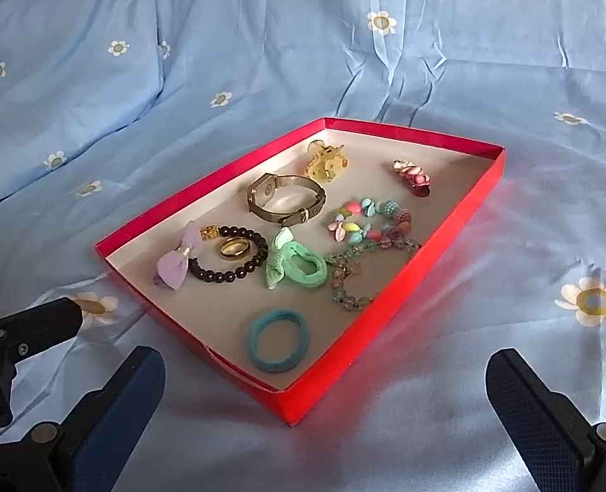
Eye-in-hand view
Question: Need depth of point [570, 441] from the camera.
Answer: Point [570, 441] sits about 5.9 centimetres away.

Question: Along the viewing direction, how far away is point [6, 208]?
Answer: 53.5 centimetres.

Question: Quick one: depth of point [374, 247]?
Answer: The camera is 26.1 centimetres from point [374, 247].

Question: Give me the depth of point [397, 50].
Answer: 53.8 centimetres.

